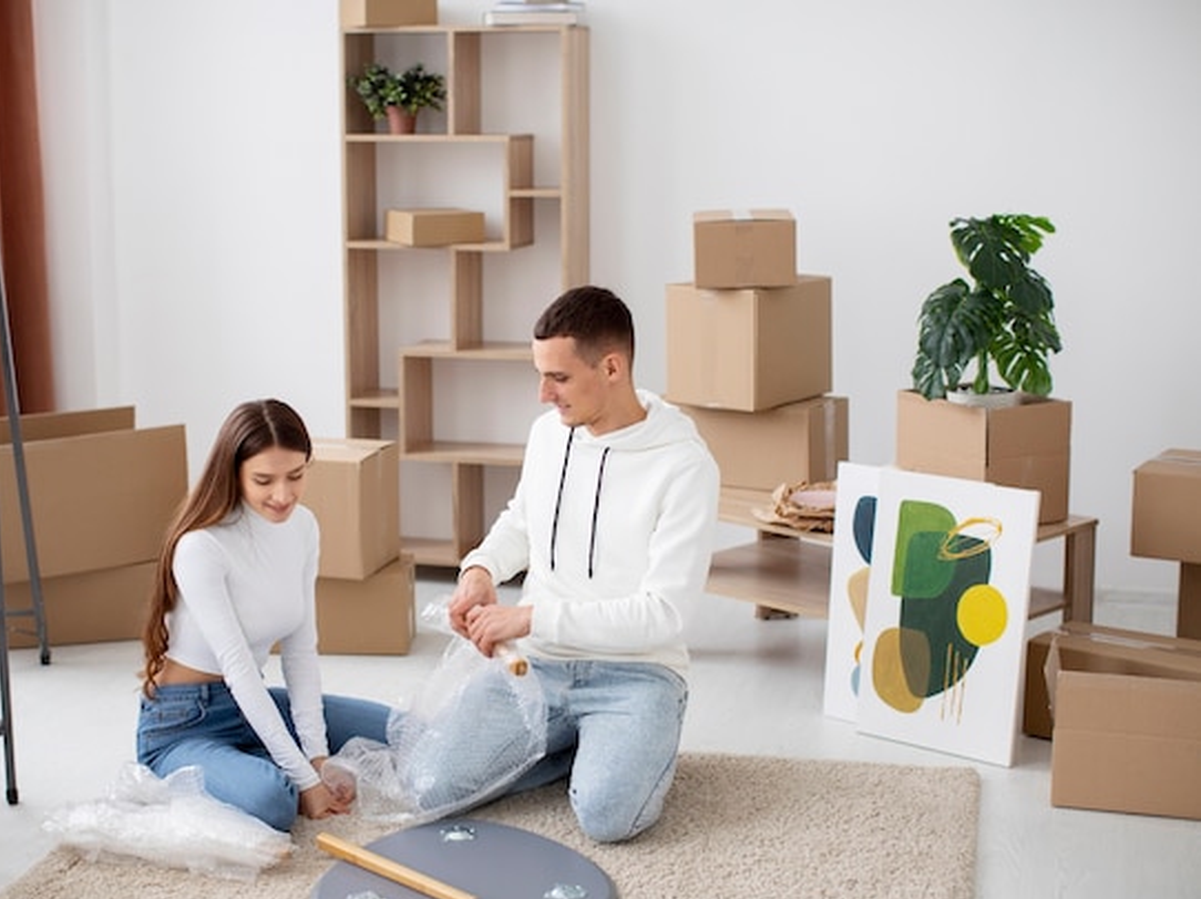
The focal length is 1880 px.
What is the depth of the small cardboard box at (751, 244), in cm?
434.0
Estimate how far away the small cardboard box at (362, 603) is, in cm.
439.1
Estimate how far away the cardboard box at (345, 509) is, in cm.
432.0
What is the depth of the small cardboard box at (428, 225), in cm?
486.7
